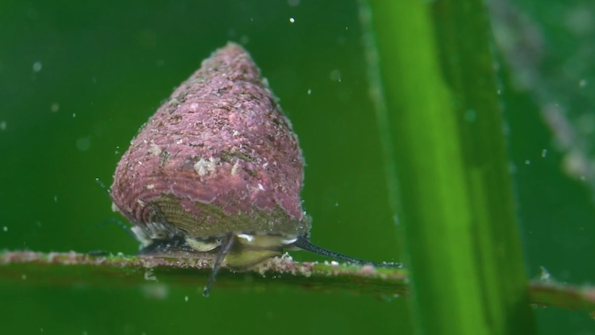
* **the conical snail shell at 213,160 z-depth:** 5 centimetres
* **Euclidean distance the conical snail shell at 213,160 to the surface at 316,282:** 1 centimetre
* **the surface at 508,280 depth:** 4 centimetres
